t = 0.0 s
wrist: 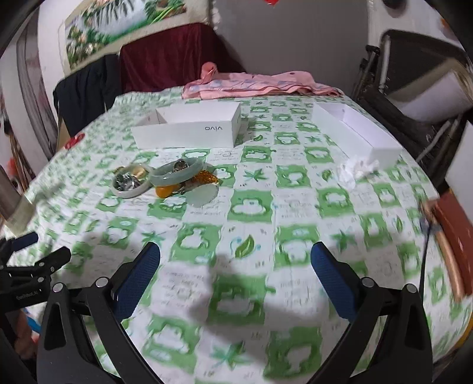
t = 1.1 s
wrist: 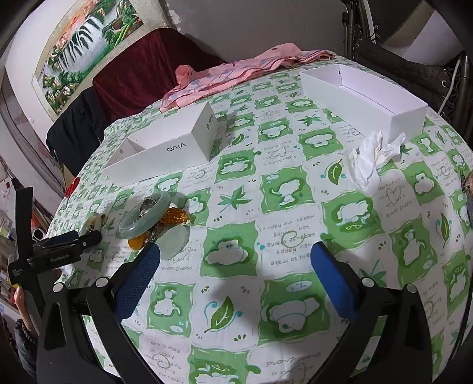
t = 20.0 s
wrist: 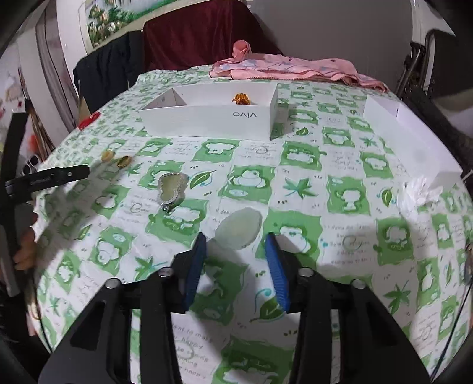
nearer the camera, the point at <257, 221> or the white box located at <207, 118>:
The point at <257, 221>
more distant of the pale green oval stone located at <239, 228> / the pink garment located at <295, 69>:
The pink garment
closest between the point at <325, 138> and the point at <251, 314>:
The point at <251, 314>
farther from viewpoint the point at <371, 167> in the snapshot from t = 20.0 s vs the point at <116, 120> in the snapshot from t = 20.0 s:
The point at <116, 120> in the snapshot from t = 20.0 s
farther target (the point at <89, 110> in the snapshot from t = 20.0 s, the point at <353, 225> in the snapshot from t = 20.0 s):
The point at <89, 110> in the snapshot from t = 20.0 s
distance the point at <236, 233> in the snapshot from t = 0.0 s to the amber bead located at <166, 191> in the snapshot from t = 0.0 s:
10 cm
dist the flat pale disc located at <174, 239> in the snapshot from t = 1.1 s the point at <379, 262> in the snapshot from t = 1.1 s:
17 cm
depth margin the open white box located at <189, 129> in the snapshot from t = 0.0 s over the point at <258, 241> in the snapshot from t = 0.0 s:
10 cm
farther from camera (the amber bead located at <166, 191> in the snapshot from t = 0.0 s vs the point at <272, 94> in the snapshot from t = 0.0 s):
The point at <272, 94> in the snapshot from t = 0.0 s
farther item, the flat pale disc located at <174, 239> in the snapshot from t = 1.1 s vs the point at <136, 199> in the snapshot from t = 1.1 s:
The point at <136, 199> in the snapshot from t = 1.1 s
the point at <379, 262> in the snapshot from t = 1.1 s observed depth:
8 cm
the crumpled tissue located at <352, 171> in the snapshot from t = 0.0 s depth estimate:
21 cm
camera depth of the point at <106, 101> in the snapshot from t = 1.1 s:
59 cm
